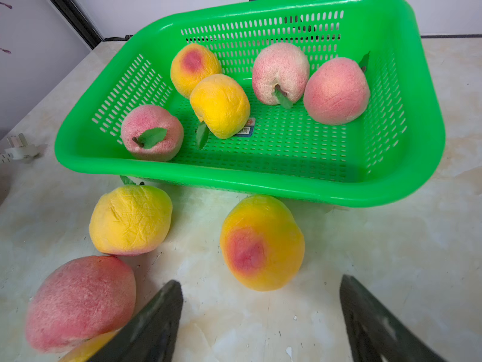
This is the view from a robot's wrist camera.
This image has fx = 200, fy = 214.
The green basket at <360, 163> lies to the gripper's right.
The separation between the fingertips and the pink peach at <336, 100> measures 20.5 cm.
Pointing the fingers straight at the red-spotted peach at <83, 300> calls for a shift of 14.9 cm to the left and 7.5 cm down.
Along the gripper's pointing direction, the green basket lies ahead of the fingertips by 16.0 cm.
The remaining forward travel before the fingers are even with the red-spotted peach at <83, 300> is 4.4 cm.
